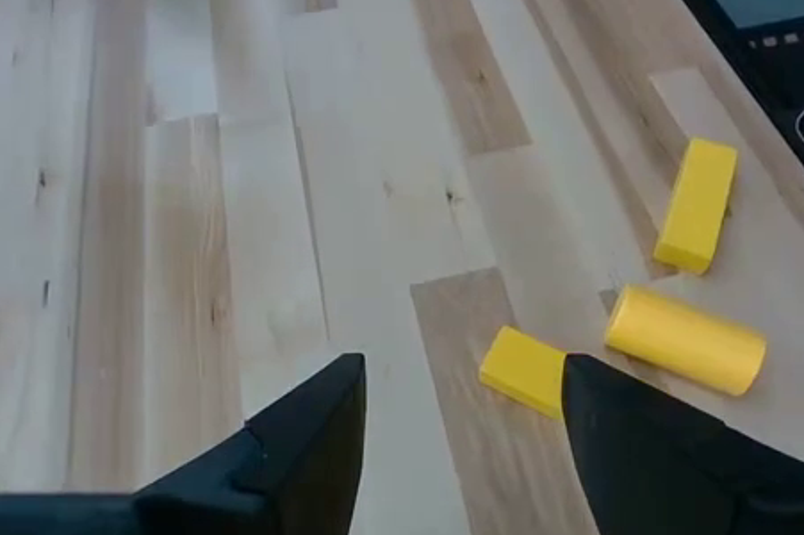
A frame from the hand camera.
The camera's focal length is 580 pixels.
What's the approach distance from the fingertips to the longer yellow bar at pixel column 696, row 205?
Roughly 189 mm ahead of the tips.
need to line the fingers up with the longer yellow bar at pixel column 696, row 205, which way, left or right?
Should be right.
